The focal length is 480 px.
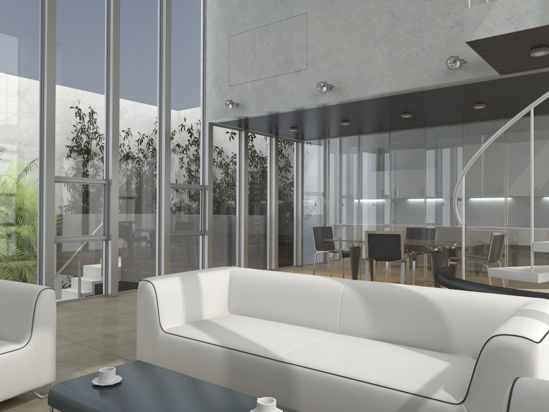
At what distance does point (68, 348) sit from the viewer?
13.5ft

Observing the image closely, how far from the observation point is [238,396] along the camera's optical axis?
206 centimetres

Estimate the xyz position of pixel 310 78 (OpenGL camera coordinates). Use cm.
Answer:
(51, 181, -674)

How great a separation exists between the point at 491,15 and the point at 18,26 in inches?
206

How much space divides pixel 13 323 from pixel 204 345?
1.21 meters

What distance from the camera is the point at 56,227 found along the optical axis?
6.06 metres

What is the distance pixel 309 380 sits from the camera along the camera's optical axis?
8.23 feet

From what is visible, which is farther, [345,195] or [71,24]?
[345,195]

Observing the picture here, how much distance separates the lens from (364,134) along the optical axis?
30.3ft

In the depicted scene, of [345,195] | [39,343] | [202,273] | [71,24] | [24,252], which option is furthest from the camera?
[345,195]

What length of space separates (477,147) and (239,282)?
5.79 meters

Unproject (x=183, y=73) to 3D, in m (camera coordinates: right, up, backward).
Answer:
(-1.48, 2.16, -7.73)

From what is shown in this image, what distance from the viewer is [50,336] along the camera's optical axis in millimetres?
3018

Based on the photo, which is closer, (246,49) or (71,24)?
(71,24)

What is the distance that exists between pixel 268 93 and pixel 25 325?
5.13 meters

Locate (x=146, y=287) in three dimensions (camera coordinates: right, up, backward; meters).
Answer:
(-0.91, -0.58, -3.37)

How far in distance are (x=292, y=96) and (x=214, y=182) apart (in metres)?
2.22

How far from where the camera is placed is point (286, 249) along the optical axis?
32.6 ft

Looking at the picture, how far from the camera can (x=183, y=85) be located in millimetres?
7728

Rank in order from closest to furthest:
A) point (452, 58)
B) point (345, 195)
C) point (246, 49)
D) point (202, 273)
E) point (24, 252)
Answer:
point (202, 273)
point (452, 58)
point (24, 252)
point (246, 49)
point (345, 195)

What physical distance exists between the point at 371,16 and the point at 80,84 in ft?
12.9

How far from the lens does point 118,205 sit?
6.64 m
